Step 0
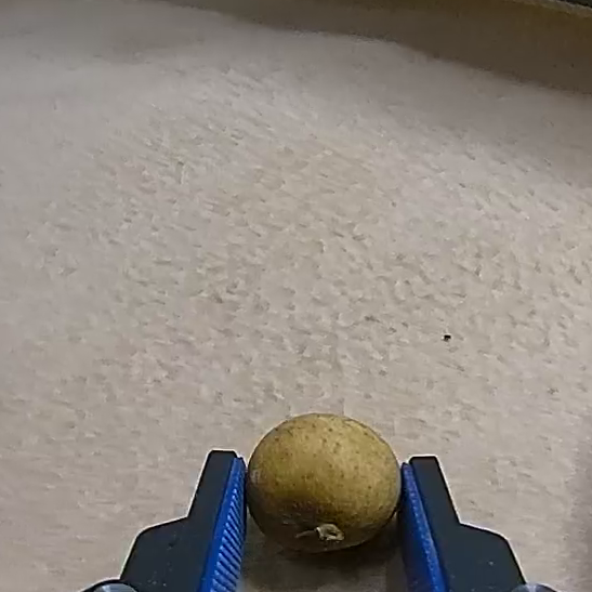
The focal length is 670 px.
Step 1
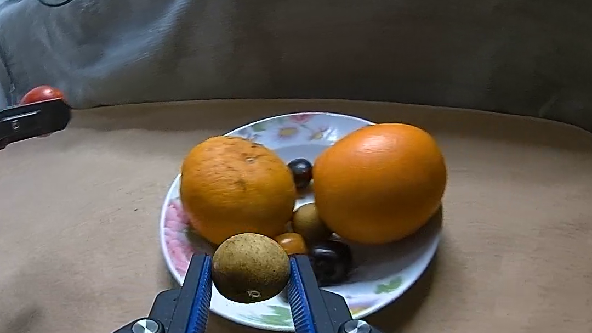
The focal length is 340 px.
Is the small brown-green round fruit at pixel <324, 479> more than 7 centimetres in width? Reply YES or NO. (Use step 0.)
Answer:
NO
